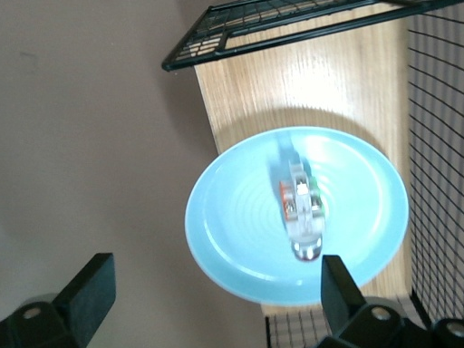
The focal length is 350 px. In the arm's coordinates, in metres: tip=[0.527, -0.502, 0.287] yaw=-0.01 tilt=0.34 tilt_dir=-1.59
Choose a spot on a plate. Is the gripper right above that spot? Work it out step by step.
Plate: pixel (238, 241)
Where the gripper would land: (226, 158)
Error right in the picture ~ 0.008 m
Error up in the picture ~ -0.094 m
Picture right, in the arm's axes = (cos(yaw), sin(yaw)) = (cos(-0.01), sin(-0.01)) = (1.000, -0.010)
Picture up, in the arm's axes = (-sin(yaw), cos(yaw)) = (0.010, 1.000)
Move = error right * picture right + error up * picture up = 0.008 * (1.000, -0.010) + (-0.094) * (0.010, 1.000) = (0.007, -0.094) m
New position = tip + move = (0.527, -0.502) + (0.007, -0.094) = (0.534, -0.596) m
Distance to move = sqrt(0.007**2 + (-0.094)**2) = 0.094 m
Lined up (within 0.02 m)? 0.094 >= 0.02, so no
